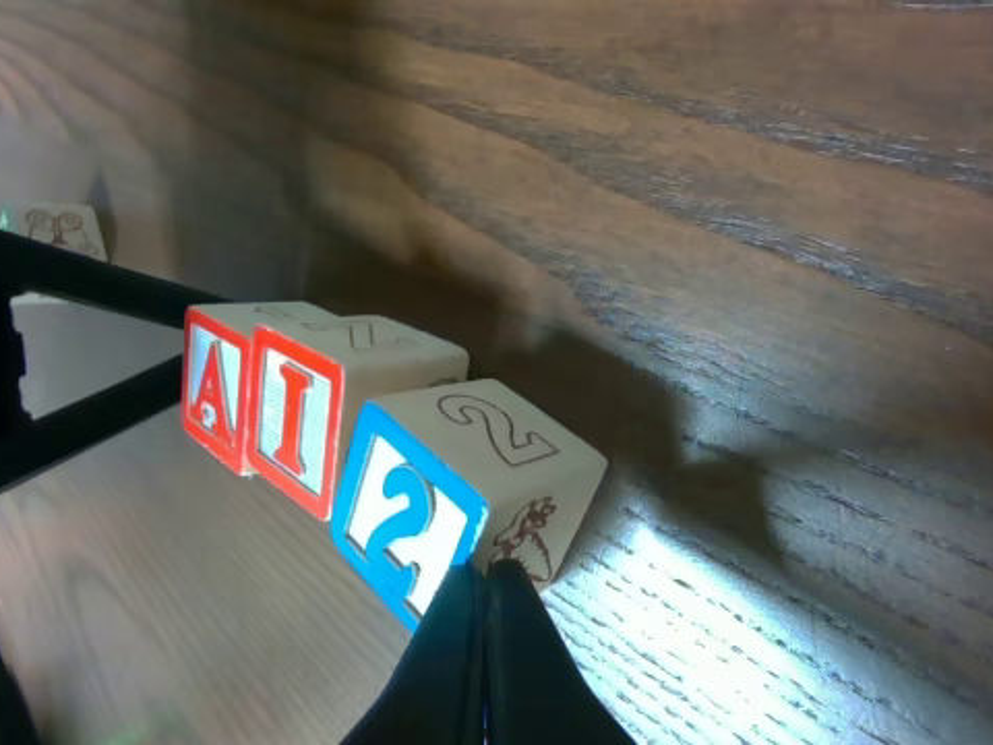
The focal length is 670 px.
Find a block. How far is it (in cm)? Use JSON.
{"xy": [470, 479], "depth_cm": 9.3}
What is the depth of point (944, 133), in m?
0.08
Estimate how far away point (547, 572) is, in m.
0.11
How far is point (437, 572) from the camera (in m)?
0.10
